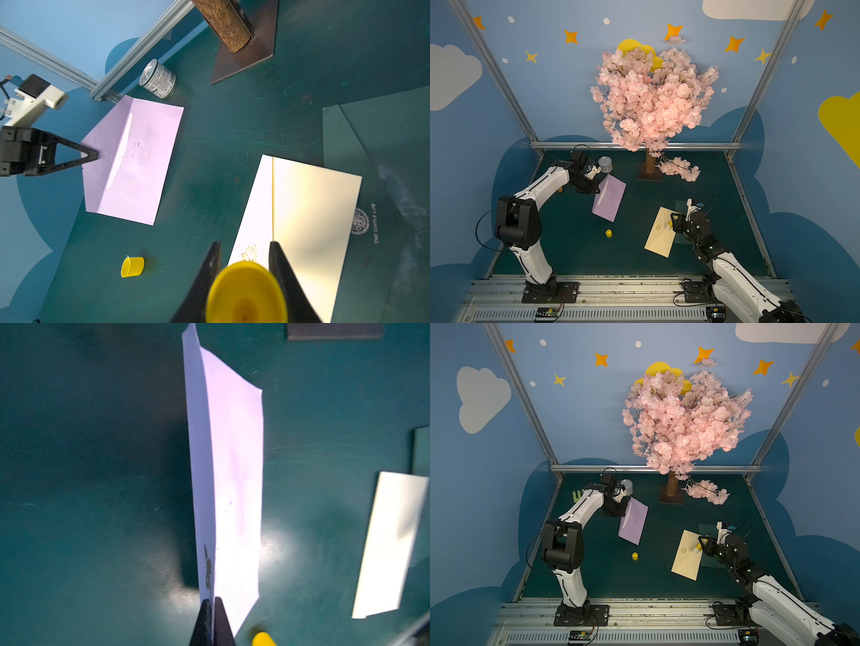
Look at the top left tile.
the tin can at (x=158, y=77) width, estimated (mm) = 91
distance the yellow cap at (x=133, y=267) to the dark green envelope at (x=417, y=134) (mm) = 410
